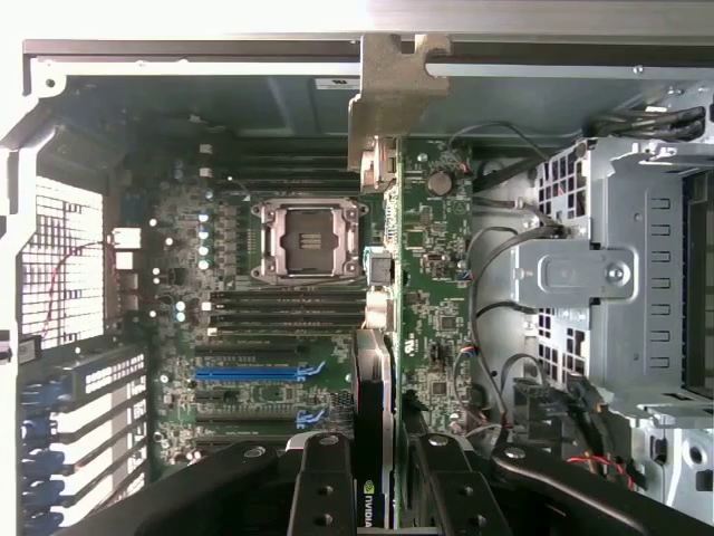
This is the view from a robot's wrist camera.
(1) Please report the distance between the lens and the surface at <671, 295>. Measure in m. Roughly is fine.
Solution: Approx. 0.31 meters.
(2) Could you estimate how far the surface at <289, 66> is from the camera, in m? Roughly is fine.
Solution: Approx. 0.24 meters.
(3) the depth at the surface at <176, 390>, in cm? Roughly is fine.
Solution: Approx. 39 centimeters.
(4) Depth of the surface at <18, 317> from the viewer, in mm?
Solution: Approx. 242 millimeters.
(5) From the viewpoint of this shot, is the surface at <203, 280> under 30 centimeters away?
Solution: No.
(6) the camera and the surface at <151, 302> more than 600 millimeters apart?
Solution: No.
